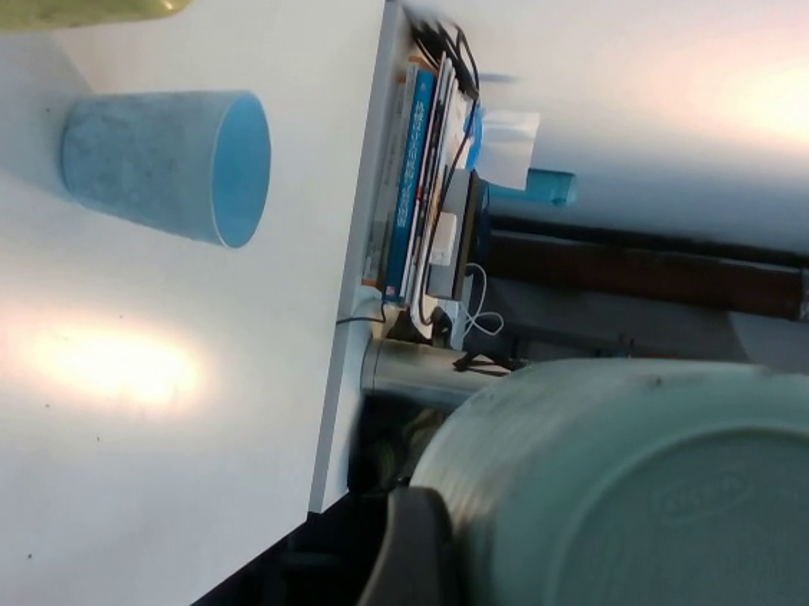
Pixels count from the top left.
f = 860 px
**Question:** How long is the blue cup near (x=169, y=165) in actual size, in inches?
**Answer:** 4.2 in

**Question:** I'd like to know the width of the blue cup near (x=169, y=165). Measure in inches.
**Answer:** 2.6 in

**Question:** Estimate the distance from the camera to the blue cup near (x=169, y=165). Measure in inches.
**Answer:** 16.0 in

